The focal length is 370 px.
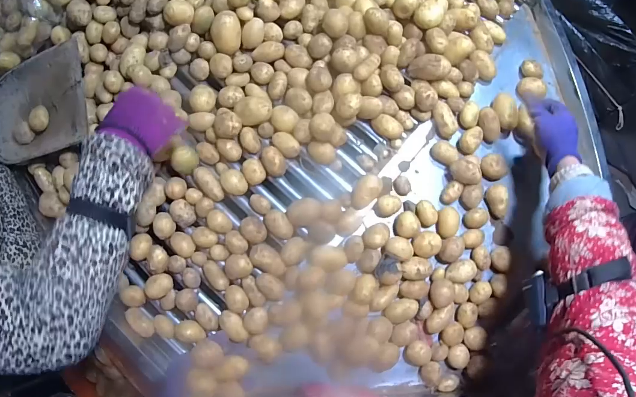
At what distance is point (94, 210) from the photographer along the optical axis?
328mm

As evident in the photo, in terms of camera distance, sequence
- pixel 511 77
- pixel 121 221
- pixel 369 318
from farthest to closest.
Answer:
1. pixel 511 77
2. pixel 369 318
3. pixel 121 221

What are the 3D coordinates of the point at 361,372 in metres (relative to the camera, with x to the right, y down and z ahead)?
(0.064, 0.270, 0.528)

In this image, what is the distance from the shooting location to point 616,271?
0.977 ft

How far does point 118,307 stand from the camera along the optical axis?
0.530 meters

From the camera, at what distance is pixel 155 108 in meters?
0.415

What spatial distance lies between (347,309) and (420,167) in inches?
9.78

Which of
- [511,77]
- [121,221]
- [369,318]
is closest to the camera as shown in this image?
[121,221]

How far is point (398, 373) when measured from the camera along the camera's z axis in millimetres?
531

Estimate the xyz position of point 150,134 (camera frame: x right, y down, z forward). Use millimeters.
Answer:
(-195, -72, 395)

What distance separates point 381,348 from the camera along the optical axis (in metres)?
0.488

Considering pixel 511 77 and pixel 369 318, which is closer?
pixel 369 318

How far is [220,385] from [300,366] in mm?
171

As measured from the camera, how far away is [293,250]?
0.536 meters

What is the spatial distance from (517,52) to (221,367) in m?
0.727

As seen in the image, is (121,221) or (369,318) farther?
(369,318)

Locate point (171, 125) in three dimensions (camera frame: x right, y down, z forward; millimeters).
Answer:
(-185, -89, 434)

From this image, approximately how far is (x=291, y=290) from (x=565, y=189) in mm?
401

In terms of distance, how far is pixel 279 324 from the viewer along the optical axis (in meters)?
0.534

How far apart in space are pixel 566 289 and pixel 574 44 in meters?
0.609

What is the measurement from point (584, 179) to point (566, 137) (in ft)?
0.293

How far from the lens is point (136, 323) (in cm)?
51.4
